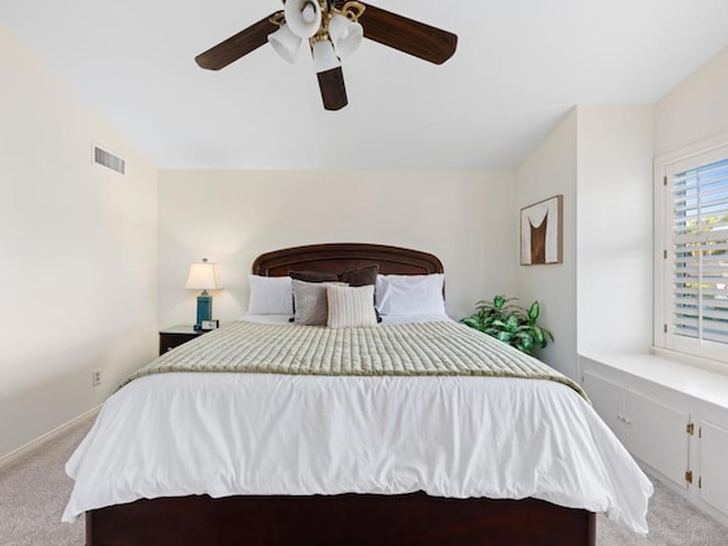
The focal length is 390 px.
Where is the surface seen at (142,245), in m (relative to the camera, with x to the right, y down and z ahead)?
(-2.14, -0.26, 3.69)

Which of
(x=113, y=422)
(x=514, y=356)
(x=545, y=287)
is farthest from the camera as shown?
(x=545, y=287)

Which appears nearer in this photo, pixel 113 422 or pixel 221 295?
pixel 113 422

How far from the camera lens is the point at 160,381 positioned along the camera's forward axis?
1.49 m

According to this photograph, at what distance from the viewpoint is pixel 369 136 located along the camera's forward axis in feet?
11.3

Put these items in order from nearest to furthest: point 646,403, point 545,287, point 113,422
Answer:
point 113,422 < point 646,403 < point 545,287

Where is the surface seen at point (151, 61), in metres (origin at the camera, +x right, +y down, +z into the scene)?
(-1.42, -1.41, 2.55)

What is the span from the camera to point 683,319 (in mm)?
2748

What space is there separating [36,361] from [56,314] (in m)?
0.33

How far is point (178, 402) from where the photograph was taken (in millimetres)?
1454

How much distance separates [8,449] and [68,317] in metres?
0.89

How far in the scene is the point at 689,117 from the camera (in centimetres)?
267

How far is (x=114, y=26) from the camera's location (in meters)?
2.29

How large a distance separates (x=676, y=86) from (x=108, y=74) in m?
3.90

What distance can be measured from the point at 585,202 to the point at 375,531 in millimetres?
2649

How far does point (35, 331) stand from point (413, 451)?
2.58m

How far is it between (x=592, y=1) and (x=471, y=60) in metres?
0.68

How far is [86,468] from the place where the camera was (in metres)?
1.37

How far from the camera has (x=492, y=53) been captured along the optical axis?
253 cm

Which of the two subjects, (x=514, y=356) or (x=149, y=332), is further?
(x=149, y=332)

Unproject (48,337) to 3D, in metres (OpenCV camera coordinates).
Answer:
(-2.16, 0.44, 2.59)

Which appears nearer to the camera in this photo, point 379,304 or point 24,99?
point 24,99

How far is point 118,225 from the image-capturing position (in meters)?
3.32
